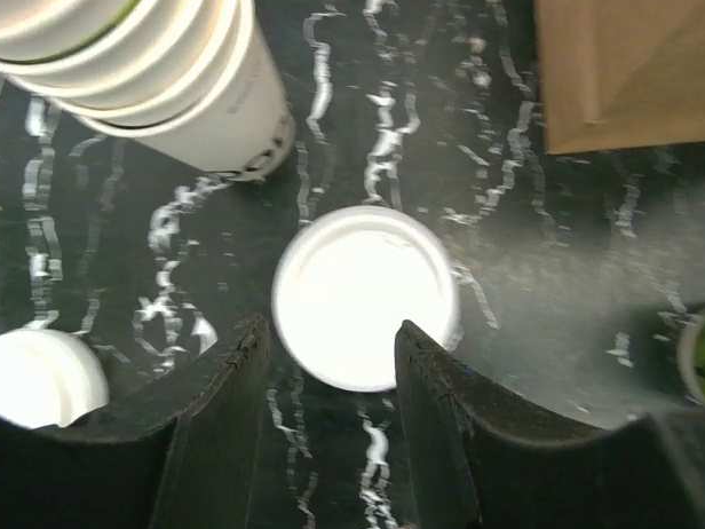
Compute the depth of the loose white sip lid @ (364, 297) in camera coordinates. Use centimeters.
25.9 centimeters
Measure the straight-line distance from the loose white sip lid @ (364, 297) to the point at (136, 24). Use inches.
6.4 inches
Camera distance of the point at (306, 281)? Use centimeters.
26.6 centimeters
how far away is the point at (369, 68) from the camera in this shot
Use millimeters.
295 millimeters
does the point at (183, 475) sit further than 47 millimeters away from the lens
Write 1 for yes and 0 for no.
1
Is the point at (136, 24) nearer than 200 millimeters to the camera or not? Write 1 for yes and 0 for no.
1
